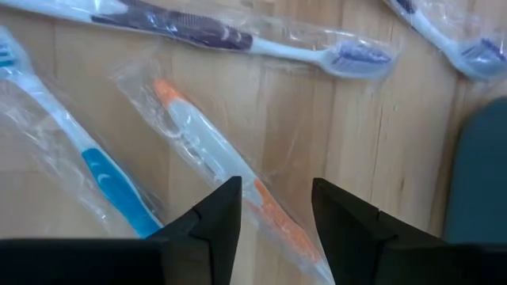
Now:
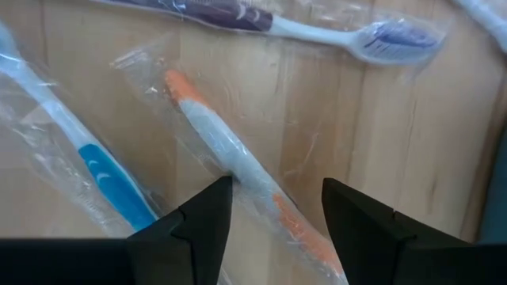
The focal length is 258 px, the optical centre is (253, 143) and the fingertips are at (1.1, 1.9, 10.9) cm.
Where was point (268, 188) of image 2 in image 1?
[254, 187]
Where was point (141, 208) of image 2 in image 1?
[138, 206]
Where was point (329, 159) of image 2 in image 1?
[307, 161]
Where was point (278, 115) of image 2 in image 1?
[260, 122]
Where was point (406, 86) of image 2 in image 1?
[372, 96]
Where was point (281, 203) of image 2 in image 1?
[266, 200]
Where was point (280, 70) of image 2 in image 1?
[260, 83]
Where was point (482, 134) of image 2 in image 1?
[442, 137]
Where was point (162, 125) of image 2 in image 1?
[154, 131]
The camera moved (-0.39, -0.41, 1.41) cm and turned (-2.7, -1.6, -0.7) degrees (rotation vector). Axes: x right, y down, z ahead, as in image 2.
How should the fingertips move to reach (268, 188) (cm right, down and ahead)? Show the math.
Same point in image 1: (254, 187)
Lens distortion: small, but the parallax is too slight for a reliable depth
Depth by eye ≈ 11.3 cm
Right of the camera = (x − centre x) × depth / focal length = (268 − 253) × 11.3 / 258 = 0.7 cm
Down from the camera = (y − centre y) × depth / focal length = (188 − 143) × 11.3 / 258 = 2.0 cm
Offset = (right, down, depth) − fingertips = (0.7, 2.0, 11.3) − (1.1, 1.9, 10.9) = (-0.4, 0.1, 0.4) cm
Would the fingertips close on that exact spot? yes
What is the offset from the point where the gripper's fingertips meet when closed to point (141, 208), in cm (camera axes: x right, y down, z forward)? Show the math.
Same point in image 1: (138, 206)
Lens distortion: small
Without the rotation = (138, 206) rotated by (2.7, 1.6, 0.7) degrees = (147, 191)
Disparity in y = 191 − 208 = -17 px
Pixels from centre = 191 − 143 = 48 px
Depth = (focal length × move down − pixels from centre × move ahead) / disparity = (258 × (-0.41) − 48 × 1.41) / (-17) = (-105.78 − 67.68) / (-17) = -173.46 / (-17) = 10.2 cm
Right of the camera = (x − centre x) × depth / focal length = (141 − 253) × 10.2 / 258 = -4.4 cm
Down from the camera = (y − centre y) × depth / focal length = (208 − 143) × 10.2 / 258 = 2.6 cm
Offset = (right, down, depth) − fingertips = (-4.4, 2.6, 10.2) − (1.1, 1.9, 10.9) = (-5.5, 0.7, -0.7) cm
Would the fingertips close on that exact spot? no
